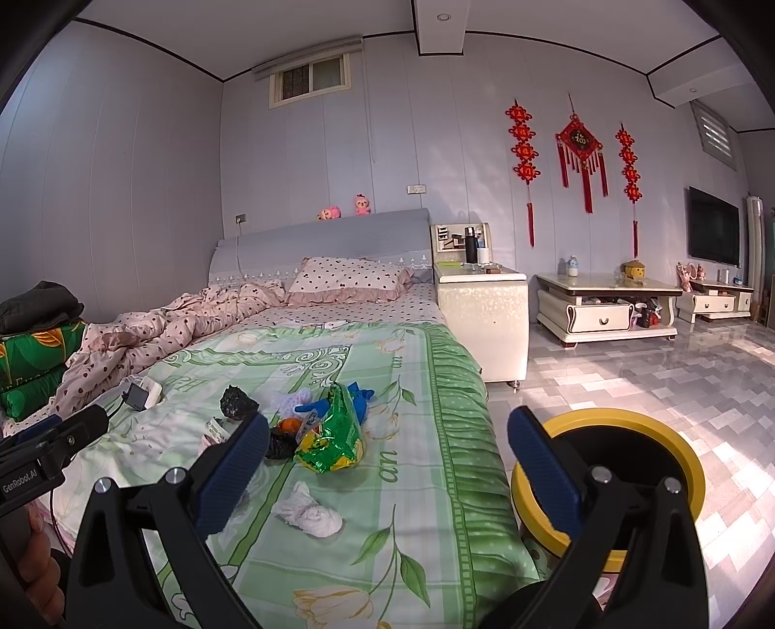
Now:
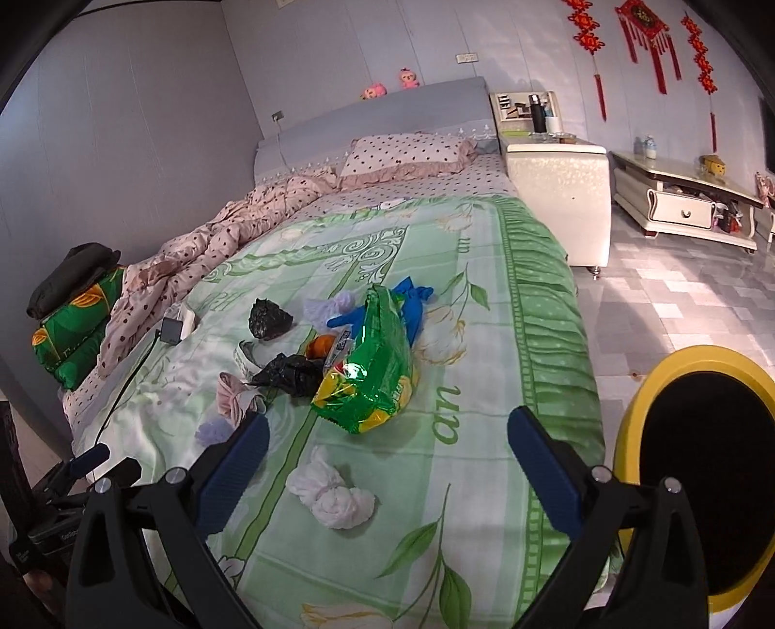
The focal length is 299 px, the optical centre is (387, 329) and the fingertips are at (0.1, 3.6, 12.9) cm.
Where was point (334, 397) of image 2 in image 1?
[313, 448]
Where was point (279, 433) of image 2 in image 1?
[257, 483]
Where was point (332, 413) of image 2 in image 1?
[312, 456]
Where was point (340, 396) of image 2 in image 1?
[317, 447]
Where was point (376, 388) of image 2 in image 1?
[343, 442]
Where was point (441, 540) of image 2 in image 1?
[395, 538]
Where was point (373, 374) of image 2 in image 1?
[340, 434]
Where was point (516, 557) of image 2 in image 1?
[450, 544]
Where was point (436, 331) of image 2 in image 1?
[376, 419]
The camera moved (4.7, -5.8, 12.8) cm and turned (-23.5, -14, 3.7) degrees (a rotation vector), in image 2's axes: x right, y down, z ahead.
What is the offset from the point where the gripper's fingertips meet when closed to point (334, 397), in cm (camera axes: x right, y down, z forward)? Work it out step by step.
Match in image 1: (313, 448)
Lens distortion: too large to triangulate
Estimated depth ≈ 23.8 cm
Right of the camera ≈ -4.3 cm
Down from the camera ≈ 5.6 cm
Offset = (right, down, depth) - fingertips = (-4.3, 5.6, 23.8) - (0.1, 3.6, 12.9) = (-4.4, 2.0, 10.9) cm
Between the fingers? no
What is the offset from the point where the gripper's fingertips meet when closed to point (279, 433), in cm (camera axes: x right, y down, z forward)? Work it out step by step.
Match in image 1: (257, 483)
Lens distortion: too large to triangulate
Estimated depth ≈ 30.3 cm
Right of the camera ≈ -12.0 cm
Down from the camera ≈ 11.5 cm
Offset = (right, down, depth) - fingertips = (-12.0, 11.5, 30.3) - (0.1, 3.6, 12.9) = (-12.1, 7.9, 17.4) cm
Between the fingers? no
